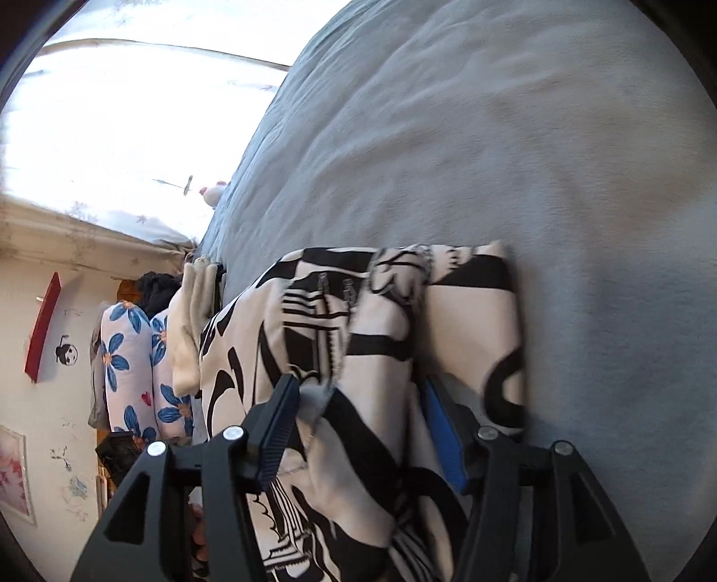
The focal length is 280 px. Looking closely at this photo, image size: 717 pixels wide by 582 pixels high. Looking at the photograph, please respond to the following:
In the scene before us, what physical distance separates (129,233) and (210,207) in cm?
49.3

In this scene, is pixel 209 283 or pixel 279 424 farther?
pixel 209 283

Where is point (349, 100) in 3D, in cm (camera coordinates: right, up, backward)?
(-1.2, 23.3, -24.3)

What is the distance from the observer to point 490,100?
10.5 cm

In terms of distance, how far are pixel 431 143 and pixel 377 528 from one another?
0.630 feet

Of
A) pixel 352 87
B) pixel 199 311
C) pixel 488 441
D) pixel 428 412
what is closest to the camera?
pixel 488 441

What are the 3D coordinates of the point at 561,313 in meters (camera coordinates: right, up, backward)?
(0.068, -0.001, -0.075)

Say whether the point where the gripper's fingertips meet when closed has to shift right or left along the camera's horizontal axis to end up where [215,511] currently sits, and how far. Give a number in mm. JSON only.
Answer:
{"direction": "left", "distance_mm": 32}

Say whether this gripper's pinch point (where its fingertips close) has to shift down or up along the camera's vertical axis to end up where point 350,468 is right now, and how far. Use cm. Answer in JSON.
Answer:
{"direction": "down", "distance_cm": 2.2}

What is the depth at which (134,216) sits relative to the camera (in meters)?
1.025

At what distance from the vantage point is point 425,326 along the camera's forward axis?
111 mm

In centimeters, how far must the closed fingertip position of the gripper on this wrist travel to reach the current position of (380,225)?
9.1

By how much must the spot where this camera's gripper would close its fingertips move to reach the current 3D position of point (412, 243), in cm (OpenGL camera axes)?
(2.5, 7.0, -0.6)

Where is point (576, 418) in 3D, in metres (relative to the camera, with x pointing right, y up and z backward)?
(0.069, -0.035, -0.062)

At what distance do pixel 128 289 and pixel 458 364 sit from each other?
190.0cm

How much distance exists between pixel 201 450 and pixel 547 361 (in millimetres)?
112

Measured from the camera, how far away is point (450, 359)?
10.2 cm

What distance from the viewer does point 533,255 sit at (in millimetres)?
86

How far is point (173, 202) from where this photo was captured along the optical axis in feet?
3.659

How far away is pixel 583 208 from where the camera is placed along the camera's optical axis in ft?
0.228

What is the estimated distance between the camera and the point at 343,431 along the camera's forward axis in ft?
0.309

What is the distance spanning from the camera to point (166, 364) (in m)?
0.865

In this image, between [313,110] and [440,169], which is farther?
[313,110]

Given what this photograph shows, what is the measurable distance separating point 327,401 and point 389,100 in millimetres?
228

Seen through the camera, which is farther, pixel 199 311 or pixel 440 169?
pixel 199 311

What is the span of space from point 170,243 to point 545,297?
5.324ft

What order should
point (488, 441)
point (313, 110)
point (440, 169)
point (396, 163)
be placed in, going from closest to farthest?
point (488, 441) < point (440, 169) < point (396, 163) < point (313, 110)
